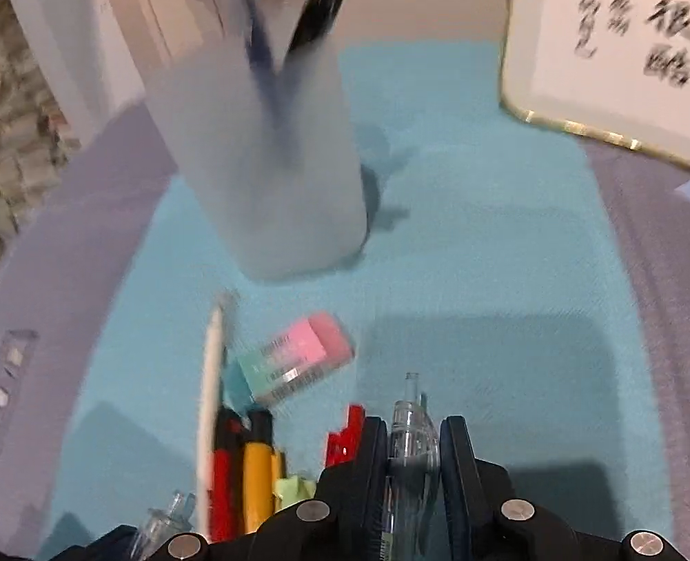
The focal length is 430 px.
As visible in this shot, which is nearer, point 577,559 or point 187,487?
point 577,559

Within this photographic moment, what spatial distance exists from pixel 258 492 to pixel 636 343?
147mm

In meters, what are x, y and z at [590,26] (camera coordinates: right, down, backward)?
(0.131, -0.150, -0.181)

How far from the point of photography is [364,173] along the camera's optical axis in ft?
0.734

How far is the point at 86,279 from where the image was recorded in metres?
0.225

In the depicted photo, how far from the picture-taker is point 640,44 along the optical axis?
16.9 cm

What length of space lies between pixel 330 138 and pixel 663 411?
154 mm

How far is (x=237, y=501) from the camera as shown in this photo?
4.84 inches

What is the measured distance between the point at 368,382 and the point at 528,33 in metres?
0.214

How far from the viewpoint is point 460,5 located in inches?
18.01

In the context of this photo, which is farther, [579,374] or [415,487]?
[579,374]

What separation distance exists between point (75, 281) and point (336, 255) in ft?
0.565

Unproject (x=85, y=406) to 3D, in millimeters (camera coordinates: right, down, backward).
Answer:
(-126, 55, -169)

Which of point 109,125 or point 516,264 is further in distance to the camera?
point 109,125

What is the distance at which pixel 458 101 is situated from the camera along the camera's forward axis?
25.6cm

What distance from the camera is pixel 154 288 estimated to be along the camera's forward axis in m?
0.205

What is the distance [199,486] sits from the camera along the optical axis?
0.132 m

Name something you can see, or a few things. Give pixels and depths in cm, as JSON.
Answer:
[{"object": "frosted cup", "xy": [271, 159], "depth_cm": 13.8}, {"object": "framed calligraphy board", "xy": [671, 7], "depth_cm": 14.8}]
